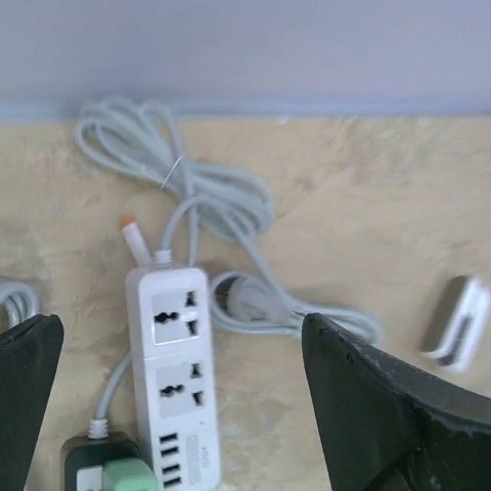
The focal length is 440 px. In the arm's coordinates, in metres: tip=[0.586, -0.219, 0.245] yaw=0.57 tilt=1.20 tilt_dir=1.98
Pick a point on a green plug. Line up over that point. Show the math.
Green plug: at (131, 471)
Going straight down, the gripper lands at: (87, 367)
Error right in the picture ≈ 0.025 m
Error up in the picture ≈ -0.065 m
Picture right, in the arm's axes = (cos(yaw), sin(yaw)) = (cos(0.57), sin(0.57)) = (0.842, 0.540)
Picture up, in the arm's axes = (-sin(yaw), cos(yaw)) = (-0.540, 0.842)
Move = error right × picture right + error up × picture up = 0.025 × (0.842, 0.540) + (-0.065) × (-0.540, 0.842) = (0.056, -0.041) m
Goal = tip + move = (0.586, -0.219) + (0.056, -0.041) = (0.642, -0.260) m
Distance to move = √(0.056² + (-0.041)²) = 0.069 m
Already lined up (within 0.02 m)? 0.069 ≥ 0.02, so no
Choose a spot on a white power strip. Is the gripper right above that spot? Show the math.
White power strip: at (168, 291)
Going straight down, the gripper lands at: (87, 367)
Error right in the picture ≈ 0.037 m
Error up in the picture ≈ 0.045 m
Picture right, in the arm's axes = (cos(yaw), sin(yaw)) = (cos(0.57), sin(0.57)) = (0.842, 0.540)
Picture up, in the arm's axes = (-sin(yaw), cos(yaw)) = (-0.540, 0.842)
Move = error right × picture right + error up × picture up = 0.037 × (0.842, 0.540) + 0.045 × (-0.540, 0.842) = (0.007, 0.058) m
Goal = tip + move = (0.586, -0.219) + (0.007, 0.058) = (0.593, -0.161) m
Distance to move = √(0.007² + 0.058²) = 0.058 m
Lined up (within 0.02 m)? 0.058 ≥ 0.02, so no
